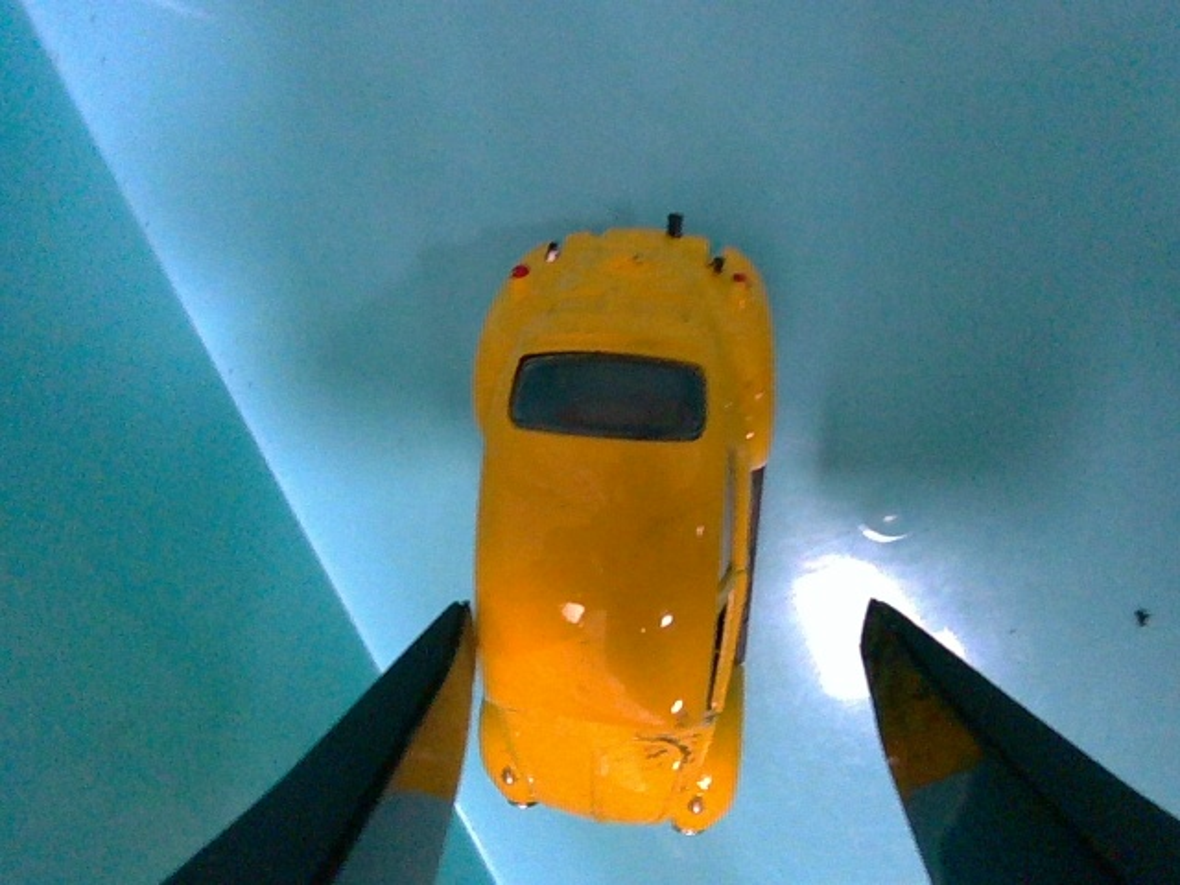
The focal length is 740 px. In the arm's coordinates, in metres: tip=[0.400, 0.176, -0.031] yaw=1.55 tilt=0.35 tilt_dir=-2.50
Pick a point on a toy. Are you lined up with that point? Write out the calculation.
Toy: pixel (618, 555)
Where the gripper would land: (653, 608)
Offset right in the image: about -0.004 m
Offset up in the image: about 0.011 m
Image right, in the arm's axes = (cos(yaw), sin(yaw)) = (cos(1.55), sin(1.55)) = (0.021, 1.000)
Image up, in the arm's axes = (-sin(yaw), cos(yaw)) = (-1.000, 0.021)
Move = offset right * image right + offset up * image up = -0.004 * (0.021, 1.000) + 0.011 * (-1.000, 0.021) = (-0.011, -0.004) m
New position = tip + move = (0.400, 0.176) + (-0.011, -0.004) = (0.389, 0.172) m
Distance to move = sqrt((-0.011)^2 + (-0.004)^2) = 0.012 m
Lined up (within 0.02 m)? 0.012 < 0.02, so yes
